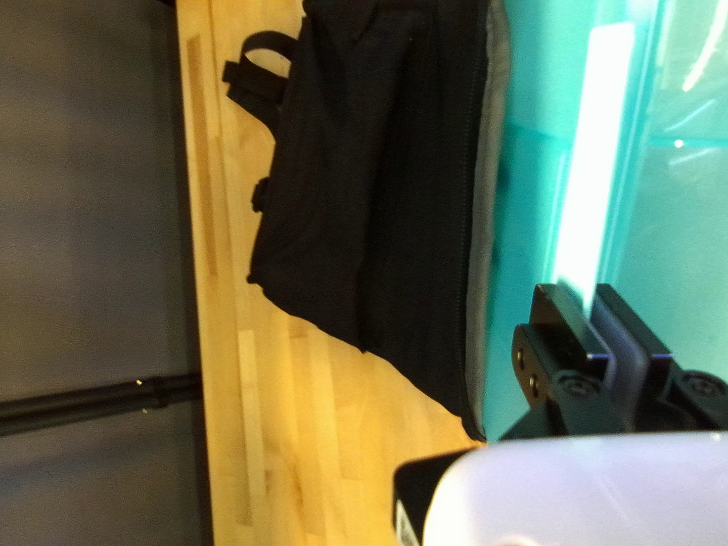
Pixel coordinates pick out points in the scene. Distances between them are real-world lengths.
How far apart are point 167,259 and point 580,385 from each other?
0.824m

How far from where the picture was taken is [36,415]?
0.674m

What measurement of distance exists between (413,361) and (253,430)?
32.2 centimetres

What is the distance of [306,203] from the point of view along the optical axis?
48.0 cm

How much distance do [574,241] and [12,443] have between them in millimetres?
733

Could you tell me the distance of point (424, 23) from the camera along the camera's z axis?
15.47 inches

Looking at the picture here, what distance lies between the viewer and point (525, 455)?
0.078m

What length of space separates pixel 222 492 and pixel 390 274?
1.388 feet

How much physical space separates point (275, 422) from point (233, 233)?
234mm

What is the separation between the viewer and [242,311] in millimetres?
648

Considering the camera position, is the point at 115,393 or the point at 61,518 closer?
the point at 61,518

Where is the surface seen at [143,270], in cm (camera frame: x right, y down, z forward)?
(-33.8, -0.4, 82.1)

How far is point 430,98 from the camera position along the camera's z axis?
38.5 centimetres

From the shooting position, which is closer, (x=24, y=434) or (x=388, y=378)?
(x=388, y=378)

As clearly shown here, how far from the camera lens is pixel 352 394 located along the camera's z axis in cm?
54.9

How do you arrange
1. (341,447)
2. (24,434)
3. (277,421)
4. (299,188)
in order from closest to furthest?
(299,188) → (341,447) → (277,421) → (24,434)

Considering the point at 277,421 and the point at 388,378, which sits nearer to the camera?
the point at 388,378

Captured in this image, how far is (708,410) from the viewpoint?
0.106m

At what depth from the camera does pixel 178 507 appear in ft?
2.616

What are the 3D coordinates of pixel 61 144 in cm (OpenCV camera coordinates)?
(-42.3, -18.0, 75.3)

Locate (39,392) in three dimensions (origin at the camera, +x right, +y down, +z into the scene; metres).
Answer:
(-0.420, 0.155, 0.692)

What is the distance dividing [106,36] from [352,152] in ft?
2.059

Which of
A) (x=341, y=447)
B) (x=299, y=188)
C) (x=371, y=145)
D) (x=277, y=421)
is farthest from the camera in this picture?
(x=277, y=421)
